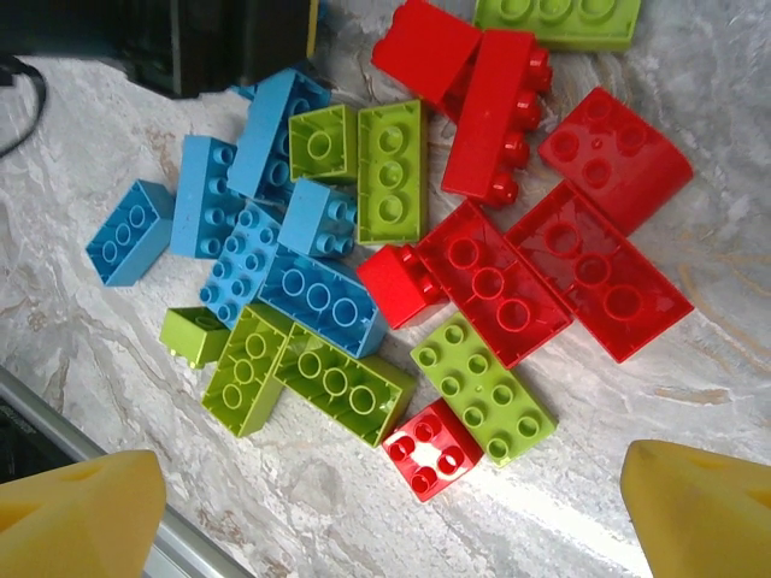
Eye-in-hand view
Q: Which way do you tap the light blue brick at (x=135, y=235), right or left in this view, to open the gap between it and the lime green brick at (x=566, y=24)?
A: Left
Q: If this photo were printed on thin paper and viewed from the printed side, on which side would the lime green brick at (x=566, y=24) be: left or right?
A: Right
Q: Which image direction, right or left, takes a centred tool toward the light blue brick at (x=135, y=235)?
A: Left
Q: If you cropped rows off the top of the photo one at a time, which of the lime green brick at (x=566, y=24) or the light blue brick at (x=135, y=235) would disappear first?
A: The lime green brick
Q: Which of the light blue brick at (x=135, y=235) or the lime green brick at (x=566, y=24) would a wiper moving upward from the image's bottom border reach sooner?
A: The light blue brick
